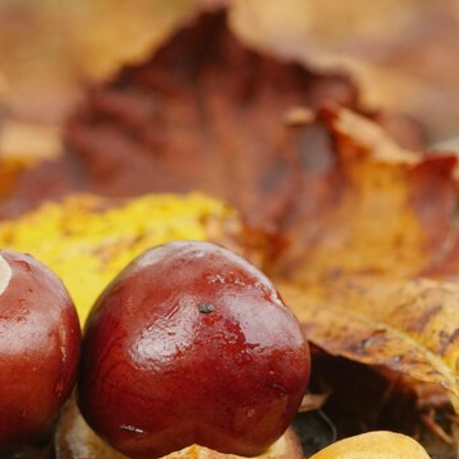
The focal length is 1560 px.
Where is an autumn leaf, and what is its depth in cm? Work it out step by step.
Location: (192, 126)
Opposite edges: (22, 181), (355, 88)
Apparent size = √((355 − 22)² + (181 − 88)²) = 346 px
Actual size ≈ 5.9 cm
Distance from the camera = focal length × actual size / apparent size = 1560 × 5.9 / 346 = 26.6 cm
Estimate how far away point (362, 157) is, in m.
0.229
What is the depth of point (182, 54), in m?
0.270
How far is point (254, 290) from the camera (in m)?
0.177
